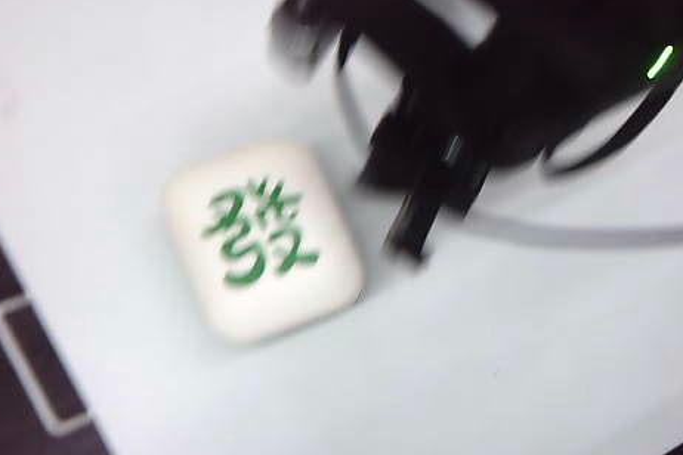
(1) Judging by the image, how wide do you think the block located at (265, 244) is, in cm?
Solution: Around 8.4 centimetres.
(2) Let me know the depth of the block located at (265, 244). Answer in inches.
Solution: Around 13.1 inches.
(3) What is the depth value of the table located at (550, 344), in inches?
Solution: Around 16.2 inches.
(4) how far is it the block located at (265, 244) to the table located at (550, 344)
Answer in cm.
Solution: Around 18.5 centimetres.
